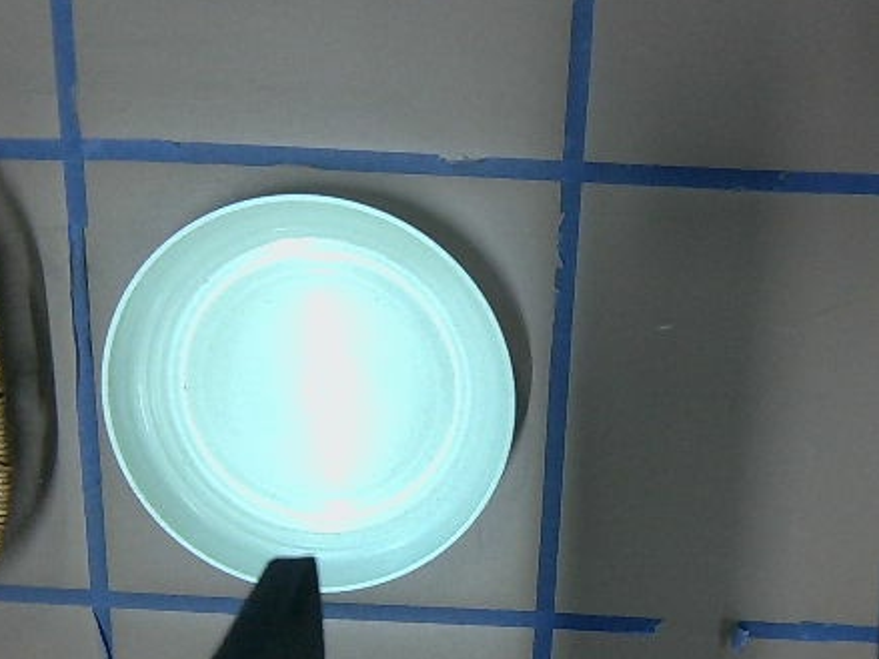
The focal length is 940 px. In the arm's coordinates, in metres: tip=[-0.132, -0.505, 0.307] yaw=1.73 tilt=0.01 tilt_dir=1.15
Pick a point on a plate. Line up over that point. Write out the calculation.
Plate: pixel (309, 395)
Going straight down, the gripper lands at: (565, 300)
Gap right in the image ≈ -0.129 m
Gap up in the image ≈ -0.045 m
Image right, in the arm's axes = (cos(yaw), sin(yaw)) = (cos(1.73), sin(1.73)) = (-0.159, 0.987)
Image up, in the arm's axes = (-sin(yaw), cos(yaw)) = (-0.987, -0.159)
Move = gap right × image right + gap up × image up = -0.129 × (-0.159, 0.987) + (-0.045) × (-0.987, -0.159) = (0.065, -0.120) m
New position = tip + move = (-0.132, -0.505) + (0.065, -0.120) = (-0.067, -0.625) m
Distance to move = √(0.065² + (-0.120)²) = 0.136 m
Already lined up (within 0.02 m)? 0.136 ≥ 0.02, so no
